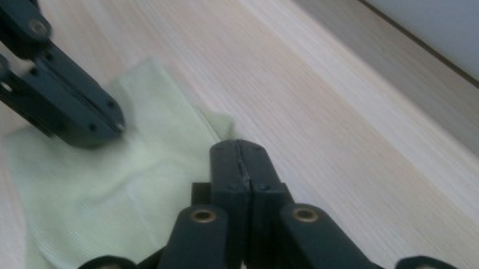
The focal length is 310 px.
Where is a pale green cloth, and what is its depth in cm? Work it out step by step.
Position in the image: (105, 196)
Edge pixels: (27, 224), (225, 116)
Size in pixels = √((225 - 27)² + (224 - 116)²) = 226 px
True size ≈ 9.9 cm
Depth = focal length × true size / size in pixels = 310 × 9.9 / 226 = 13.6 cm
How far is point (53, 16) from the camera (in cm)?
19.1
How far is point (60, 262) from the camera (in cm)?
12.1
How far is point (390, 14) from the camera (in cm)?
16.5
